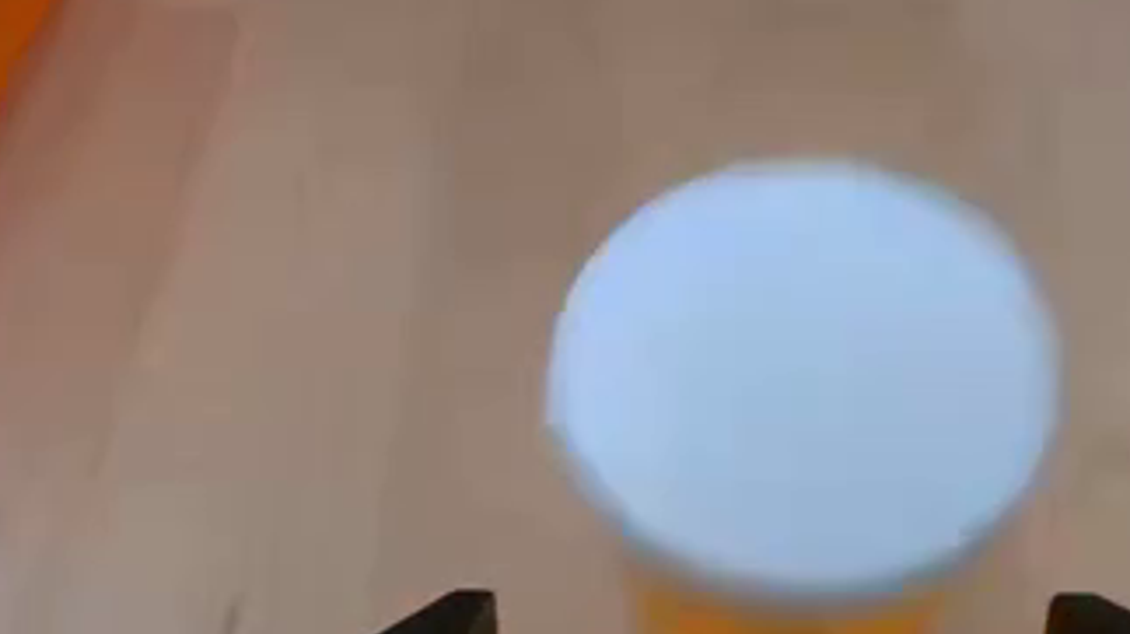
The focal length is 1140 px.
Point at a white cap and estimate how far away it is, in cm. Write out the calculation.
Pixel: (806, 338)
Opposite edges: (551, 381), (1058, 381)
Span in pixels = 1058 − 551 = 507 px
Physical span ≈ 4.6 cm
Distance = focal length × physical span / span in pixels = 1140 × 4.6 / 507 = 10.3 cm
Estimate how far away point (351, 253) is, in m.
0.194
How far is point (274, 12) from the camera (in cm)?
22.5
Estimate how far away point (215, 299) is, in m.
0.191
